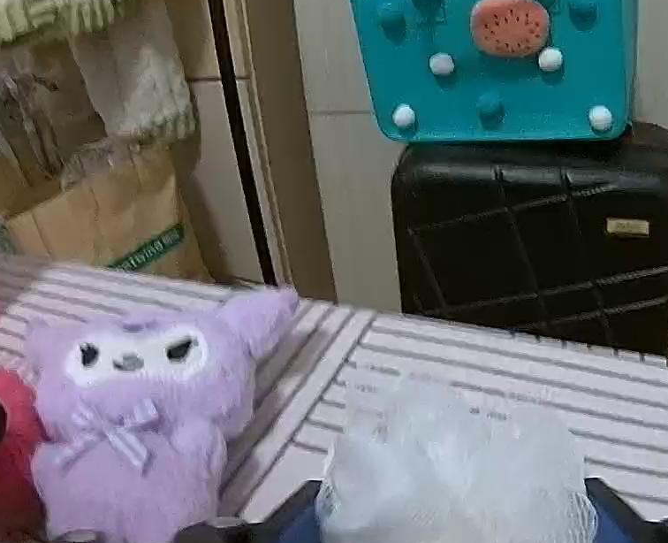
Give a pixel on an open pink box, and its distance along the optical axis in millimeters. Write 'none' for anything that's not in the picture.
none
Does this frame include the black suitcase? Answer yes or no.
Yes
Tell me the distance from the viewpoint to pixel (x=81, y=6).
Approx. 940 millimeters
